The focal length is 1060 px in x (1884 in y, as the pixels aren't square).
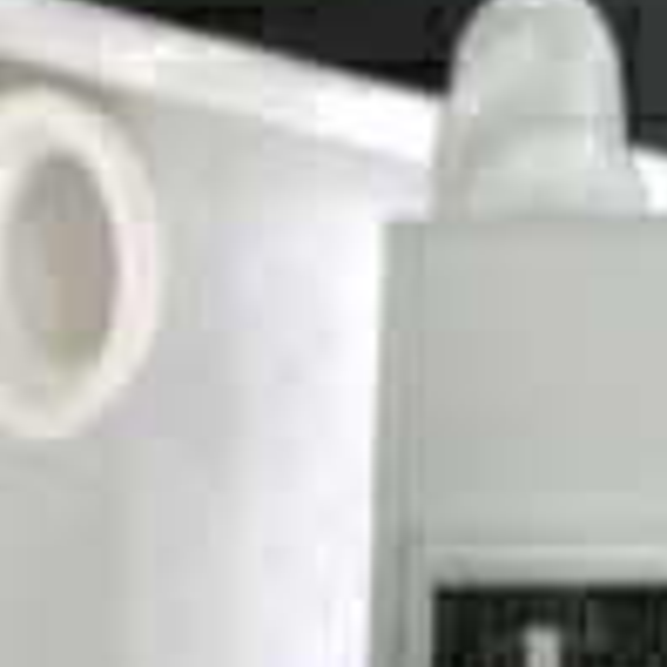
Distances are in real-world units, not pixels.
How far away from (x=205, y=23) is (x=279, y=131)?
0.02 metres

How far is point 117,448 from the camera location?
0.21 metres

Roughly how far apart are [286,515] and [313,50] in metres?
0.05

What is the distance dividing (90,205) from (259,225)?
0.03m

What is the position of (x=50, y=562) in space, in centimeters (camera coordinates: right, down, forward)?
(-5.4, 2.5, 21.5)

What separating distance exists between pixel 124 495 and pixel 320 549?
0.04 metres

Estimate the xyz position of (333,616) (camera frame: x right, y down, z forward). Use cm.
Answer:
(0.0, 3.2, 21.3)

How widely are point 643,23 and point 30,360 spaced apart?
123mm

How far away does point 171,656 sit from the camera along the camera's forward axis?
215 millimetres

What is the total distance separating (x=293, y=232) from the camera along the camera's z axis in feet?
0.69

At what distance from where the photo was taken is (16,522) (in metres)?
0.21

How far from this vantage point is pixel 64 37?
0.682ft

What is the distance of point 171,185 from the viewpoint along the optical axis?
0.21 meters

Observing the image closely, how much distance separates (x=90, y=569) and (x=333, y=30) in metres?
0.07

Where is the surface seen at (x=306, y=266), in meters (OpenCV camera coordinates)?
(-0.005, -0.007, 0.209)

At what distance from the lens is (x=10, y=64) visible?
0.21 metres

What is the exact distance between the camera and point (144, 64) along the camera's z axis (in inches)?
8.15

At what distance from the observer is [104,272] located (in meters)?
0.21
